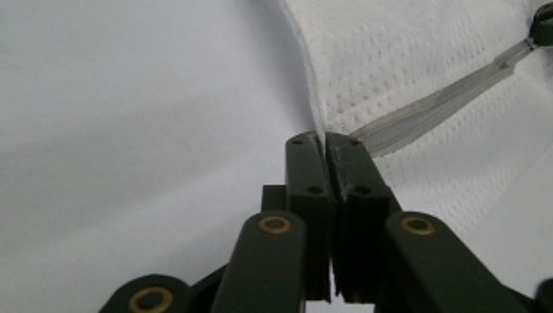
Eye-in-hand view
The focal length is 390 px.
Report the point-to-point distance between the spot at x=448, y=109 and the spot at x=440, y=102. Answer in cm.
0.8 cm
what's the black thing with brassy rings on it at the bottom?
that's the robot's gripper, with its two jaws close together.
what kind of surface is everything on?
it's a plain, smooth white surface.
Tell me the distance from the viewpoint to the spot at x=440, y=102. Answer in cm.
22.9 cm
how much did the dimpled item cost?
i can't tell the price of it from a photo.
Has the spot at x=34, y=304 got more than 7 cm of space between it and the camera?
yes
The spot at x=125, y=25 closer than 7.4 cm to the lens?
no
